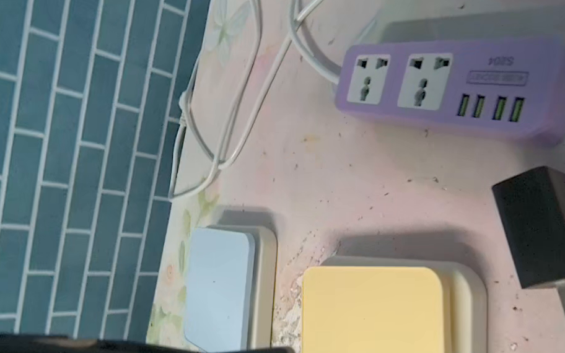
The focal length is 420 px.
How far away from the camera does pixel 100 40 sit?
23.98 inches

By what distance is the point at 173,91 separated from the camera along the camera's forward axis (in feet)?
2.231

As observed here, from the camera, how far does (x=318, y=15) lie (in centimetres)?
42.9

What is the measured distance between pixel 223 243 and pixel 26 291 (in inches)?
14.42

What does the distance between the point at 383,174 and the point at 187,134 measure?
1.242ft

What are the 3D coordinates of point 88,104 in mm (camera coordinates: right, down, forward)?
(-282, -96, 614)

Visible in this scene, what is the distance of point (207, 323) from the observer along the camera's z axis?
44.4 centimetres

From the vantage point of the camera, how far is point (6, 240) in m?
0.580

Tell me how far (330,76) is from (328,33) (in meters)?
0.048

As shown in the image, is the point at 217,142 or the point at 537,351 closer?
the point at 537,351

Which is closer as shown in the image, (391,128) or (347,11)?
(391,128)

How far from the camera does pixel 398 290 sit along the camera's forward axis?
26.4 cm

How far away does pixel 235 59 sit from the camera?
0.549 m

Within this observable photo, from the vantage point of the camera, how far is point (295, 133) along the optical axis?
0.428 meters

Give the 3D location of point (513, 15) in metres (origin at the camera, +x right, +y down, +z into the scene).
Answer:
(0.148, -0.096, 0.274)

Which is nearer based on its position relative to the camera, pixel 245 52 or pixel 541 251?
pixel 541 251

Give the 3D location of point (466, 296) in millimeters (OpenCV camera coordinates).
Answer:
(107, 66, 241)

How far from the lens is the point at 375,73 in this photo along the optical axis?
12.41 inches

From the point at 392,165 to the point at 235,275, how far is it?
0.188 meters

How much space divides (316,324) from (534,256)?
16.5 cm

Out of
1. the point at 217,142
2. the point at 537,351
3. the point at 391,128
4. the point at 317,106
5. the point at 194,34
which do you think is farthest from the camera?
the point at 194,34

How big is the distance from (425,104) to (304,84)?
6.80 inches

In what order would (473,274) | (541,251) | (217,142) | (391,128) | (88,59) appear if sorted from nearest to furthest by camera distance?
(541,251)
(473,274)
(391,128)
(217,142)
(88,59)
